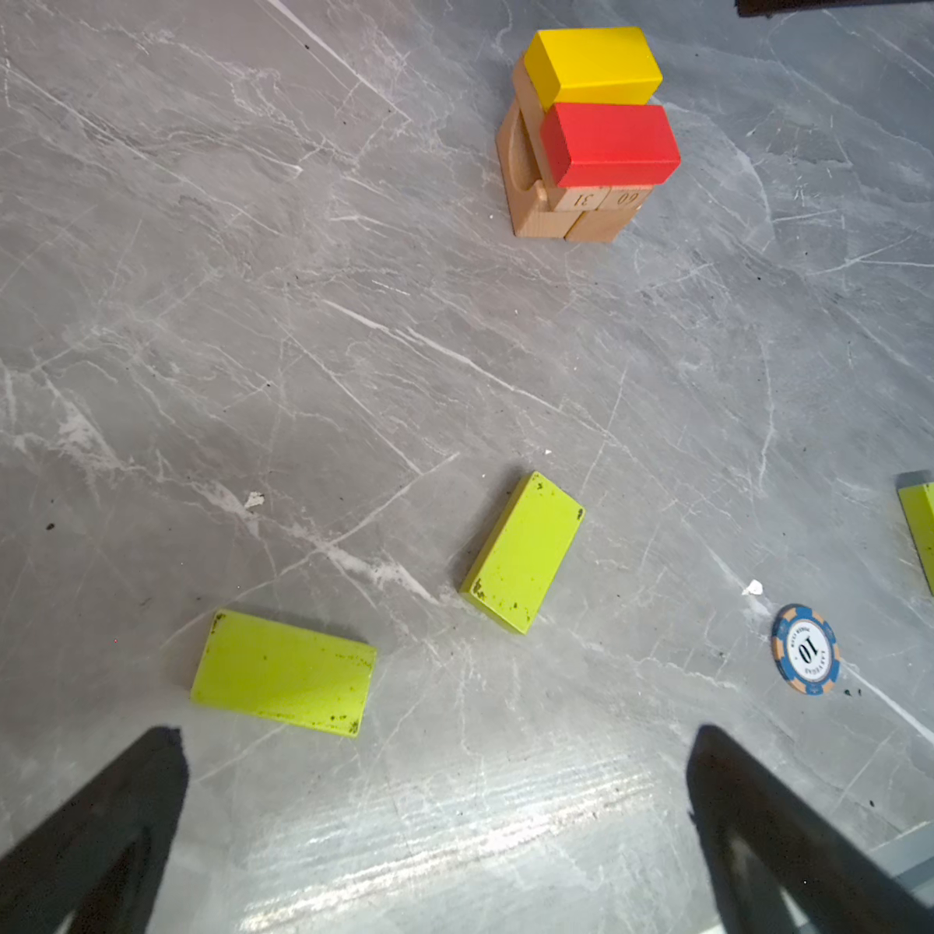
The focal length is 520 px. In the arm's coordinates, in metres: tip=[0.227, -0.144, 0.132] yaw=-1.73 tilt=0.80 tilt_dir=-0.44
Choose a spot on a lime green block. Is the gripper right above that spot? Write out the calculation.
Lime green block: at (285, 672)
Where the gripper would land: (351, 692)
Gap right in the picture ≈ -0.023 m
Gap up in the picture ≈ 0.007 m
Picture right, in the arm's axes = (cos(yaw), sin(yaw)) = (cos(-1.73), sin(-1.73)) = (-0.159, -0.987)
Picture up, in the arm's axes = (-sin(yaw), cos(yaw)) = (0.987, -0.159)
Move = gap right × picture right + gap up × picture up = -0.023 × (-0.159, -0.987) + 0.007 × (0.987, -0.159) = (0.011, 0.022) m
Goal = tip + move = (0.227, -0.144) + (0.011, 0.022) = (0.238, -0.122) m
Length of the move = √(0.011² + 0.022²) = 0.025 m
Lined up (within 0.02 m)? 0.025 ≥ 0.02, so no
